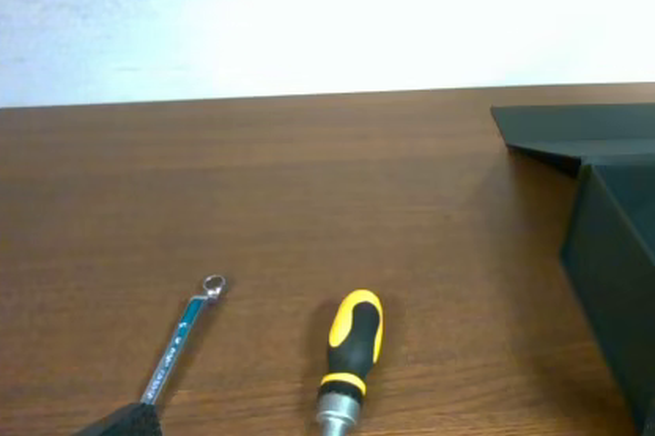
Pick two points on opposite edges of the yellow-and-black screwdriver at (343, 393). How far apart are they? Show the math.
Real size ≈ 2.3 cm
Opposite edges: (319, 389), (363, 397)
Size in the image = √((363 - 319)² + (397 - 389)²) = 45 px
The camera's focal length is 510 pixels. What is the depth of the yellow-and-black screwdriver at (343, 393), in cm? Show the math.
Depth = focal length · real size / size in the image = 510 · 2.3 / 45 = 26.1 cm
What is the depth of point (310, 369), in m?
0.301
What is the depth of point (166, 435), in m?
0.268
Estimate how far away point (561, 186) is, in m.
0.448
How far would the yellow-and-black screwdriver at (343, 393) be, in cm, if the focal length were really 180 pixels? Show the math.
Depth = focal length · real size / size in the image = 180 · 2.3 / 45 = 9.2 cm
